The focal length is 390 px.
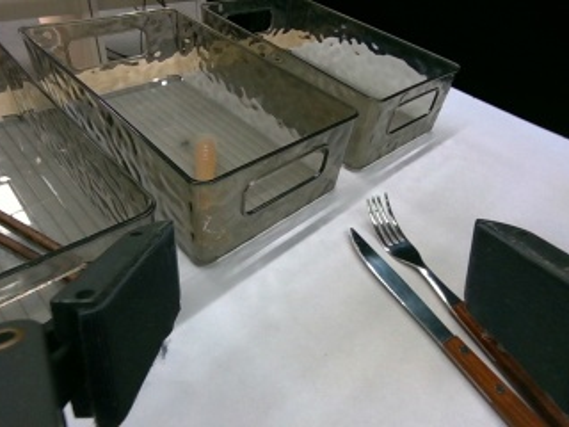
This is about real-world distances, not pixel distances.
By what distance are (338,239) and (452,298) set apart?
0.09m

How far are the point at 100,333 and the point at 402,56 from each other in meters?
0.46

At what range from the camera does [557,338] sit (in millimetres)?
70

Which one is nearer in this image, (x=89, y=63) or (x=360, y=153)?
(x=360, y=153)

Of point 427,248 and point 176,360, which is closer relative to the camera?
point 176,360

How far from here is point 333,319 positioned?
0.823 feet

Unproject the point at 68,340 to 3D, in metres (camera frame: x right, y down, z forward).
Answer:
(-0.036, 0.021, 0.065)

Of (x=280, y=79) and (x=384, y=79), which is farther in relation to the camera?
(x=384, y=79)

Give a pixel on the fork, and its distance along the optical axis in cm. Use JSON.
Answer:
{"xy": [400, 244], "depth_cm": 30.4}

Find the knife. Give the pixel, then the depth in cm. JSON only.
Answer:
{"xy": [413, 301], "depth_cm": 26.3}

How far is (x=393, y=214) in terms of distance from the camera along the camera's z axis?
333 mm

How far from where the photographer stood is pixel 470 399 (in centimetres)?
22.2

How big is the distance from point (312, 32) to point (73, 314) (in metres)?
0.54

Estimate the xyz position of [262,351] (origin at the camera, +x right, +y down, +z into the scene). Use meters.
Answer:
(-0.013, 0.082, 0.229)

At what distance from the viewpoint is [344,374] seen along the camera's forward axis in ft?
0.74

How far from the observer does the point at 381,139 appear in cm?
36.4

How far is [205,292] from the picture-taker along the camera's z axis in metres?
0.25

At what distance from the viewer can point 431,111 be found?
1.342ft

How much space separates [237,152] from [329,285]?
163 millimetres
